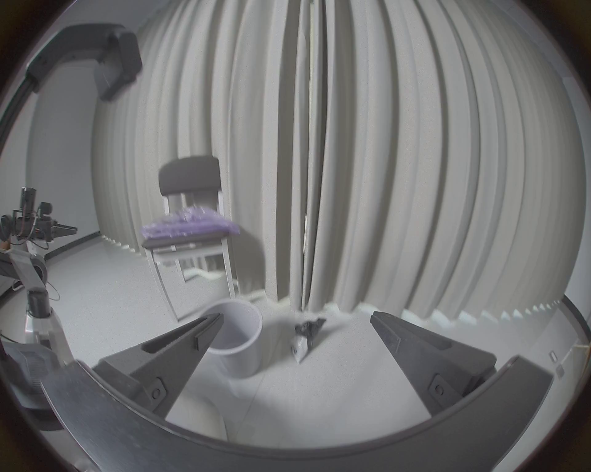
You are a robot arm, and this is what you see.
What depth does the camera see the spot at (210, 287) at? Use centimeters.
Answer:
~94.4 centimeters.
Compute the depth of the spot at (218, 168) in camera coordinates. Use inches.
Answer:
~32.8 inches.
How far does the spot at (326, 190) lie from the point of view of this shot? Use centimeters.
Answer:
~57.1 centimeters.
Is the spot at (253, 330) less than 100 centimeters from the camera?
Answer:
Yes.
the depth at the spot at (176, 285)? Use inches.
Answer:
~35.7 inches.
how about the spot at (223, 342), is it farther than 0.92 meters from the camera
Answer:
No.
